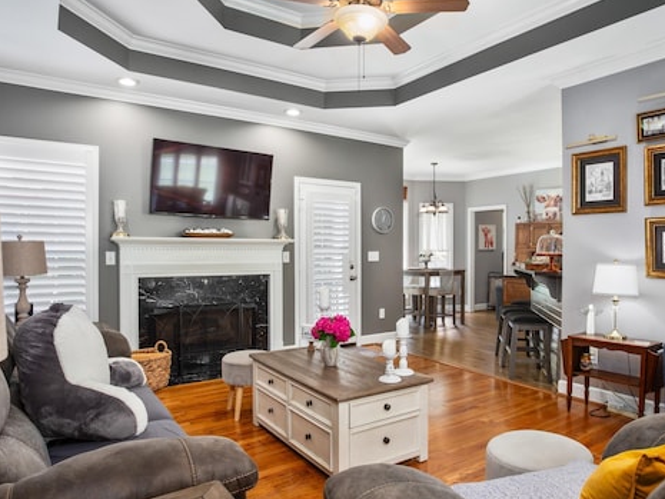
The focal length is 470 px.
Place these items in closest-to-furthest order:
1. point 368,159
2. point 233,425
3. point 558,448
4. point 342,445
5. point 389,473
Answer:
1. point 389,473
2. point 558,448
3. point 342,445
4. point 233,425
5. point 368,159

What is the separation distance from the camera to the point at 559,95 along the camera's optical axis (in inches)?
175

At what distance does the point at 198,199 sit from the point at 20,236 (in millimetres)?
1511

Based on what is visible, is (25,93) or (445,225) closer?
(25,93)

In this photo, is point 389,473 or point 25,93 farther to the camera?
point 25,93

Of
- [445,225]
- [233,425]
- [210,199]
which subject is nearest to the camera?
[233,425]

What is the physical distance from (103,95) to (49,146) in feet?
2.15

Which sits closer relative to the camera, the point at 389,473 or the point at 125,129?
the point at 389,473

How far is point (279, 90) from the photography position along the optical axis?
15.5 feet

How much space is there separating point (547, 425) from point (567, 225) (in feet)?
5.69

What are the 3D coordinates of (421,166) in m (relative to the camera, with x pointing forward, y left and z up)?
(8.56, -1.64, 1.52)

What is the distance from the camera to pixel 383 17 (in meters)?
2.64

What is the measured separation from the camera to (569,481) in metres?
1.43

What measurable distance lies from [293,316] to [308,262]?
64 cm

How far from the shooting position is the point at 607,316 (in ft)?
12.3

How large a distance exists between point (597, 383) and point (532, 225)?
492 cm

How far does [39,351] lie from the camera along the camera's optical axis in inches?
72.8

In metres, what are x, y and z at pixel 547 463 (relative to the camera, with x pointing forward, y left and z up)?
(1.79, -0.83, -0.83)

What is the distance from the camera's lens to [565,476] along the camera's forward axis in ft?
4.82

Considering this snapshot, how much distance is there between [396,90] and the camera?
490 cm

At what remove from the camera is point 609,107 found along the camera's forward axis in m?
3.70

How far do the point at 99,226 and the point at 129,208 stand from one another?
12.1 inches

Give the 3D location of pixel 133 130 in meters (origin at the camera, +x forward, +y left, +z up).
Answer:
(4.56, 1.86, 1.12)
